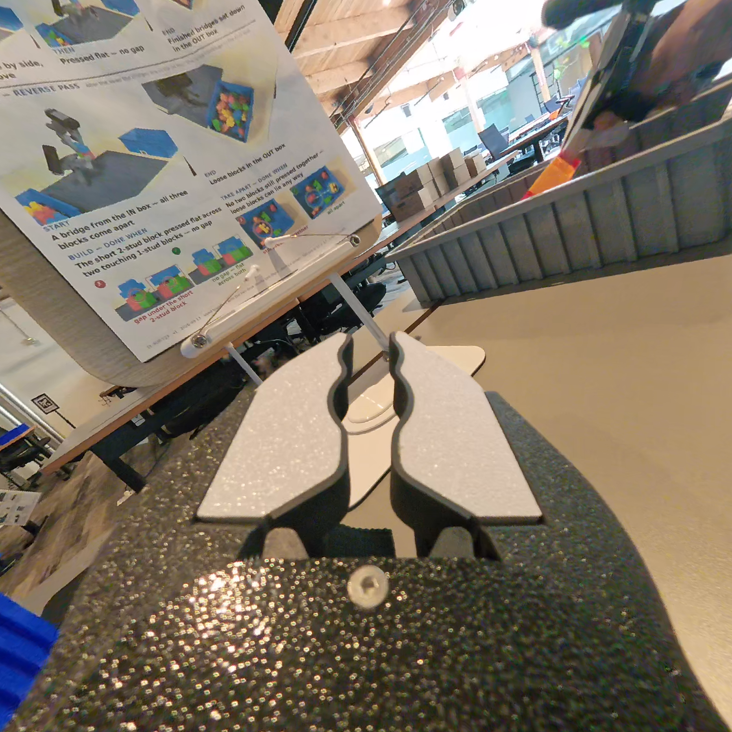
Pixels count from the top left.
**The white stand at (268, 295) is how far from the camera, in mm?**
308 mm, roughly.

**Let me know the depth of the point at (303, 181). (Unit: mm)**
336 mm.

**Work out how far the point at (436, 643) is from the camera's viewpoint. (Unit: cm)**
About 4.3 cm.

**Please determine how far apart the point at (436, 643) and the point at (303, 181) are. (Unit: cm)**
Approximately 37.6 cm.

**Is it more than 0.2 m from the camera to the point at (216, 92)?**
yes

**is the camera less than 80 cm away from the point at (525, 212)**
yes

